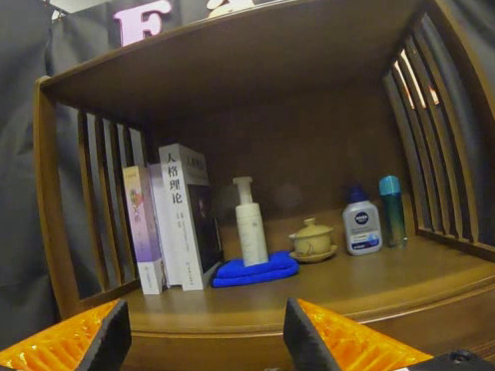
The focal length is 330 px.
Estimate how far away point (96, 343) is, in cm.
9.8
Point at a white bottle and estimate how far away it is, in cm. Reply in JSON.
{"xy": [246, 212], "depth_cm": 55.6}
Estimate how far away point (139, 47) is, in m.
0.37
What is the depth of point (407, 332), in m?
0.24
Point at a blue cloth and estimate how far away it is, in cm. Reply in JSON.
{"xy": [237, 274], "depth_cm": 48.8}
